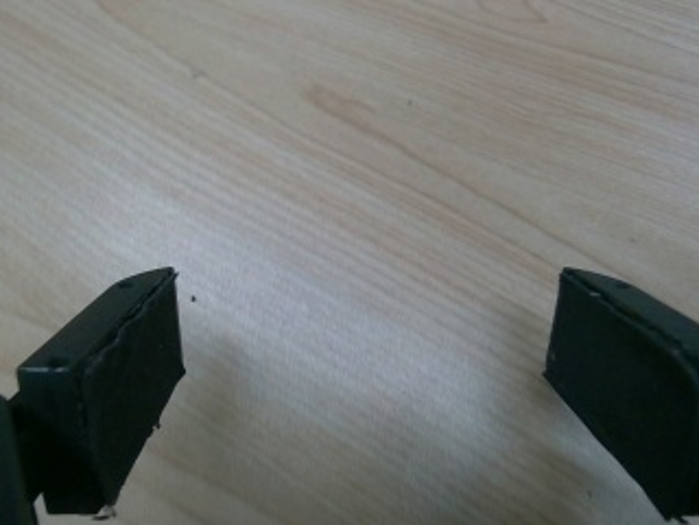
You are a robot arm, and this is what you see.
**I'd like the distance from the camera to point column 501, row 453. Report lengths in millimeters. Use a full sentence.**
The distance from the camera to point column 501, row 453 is 105 mm.

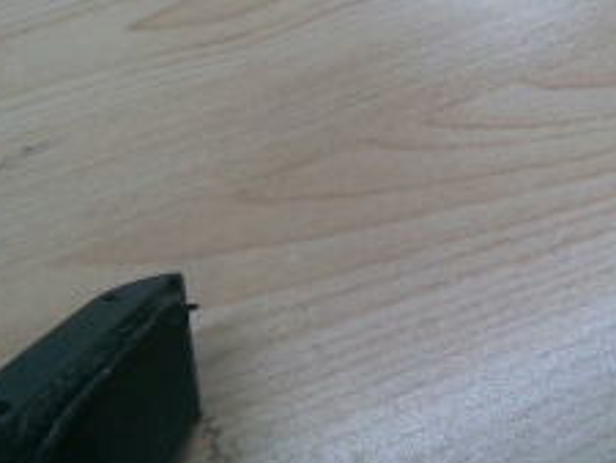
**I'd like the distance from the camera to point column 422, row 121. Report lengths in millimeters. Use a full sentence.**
The distance from the camera to point column 422, row 121 is 122 mm.

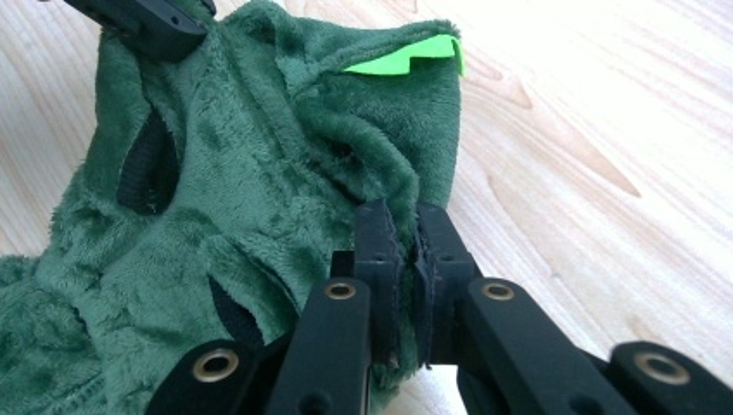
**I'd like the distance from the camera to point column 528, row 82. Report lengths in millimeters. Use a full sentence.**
The distance from the camera to point column 528, row 82 is 220 mm.

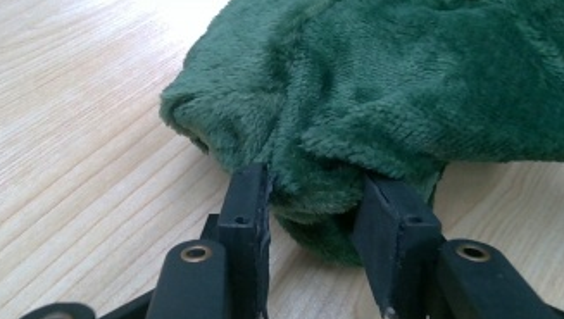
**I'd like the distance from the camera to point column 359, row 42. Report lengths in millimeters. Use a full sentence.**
The distance from the camera to point column 359, row 42 is 103 mm.

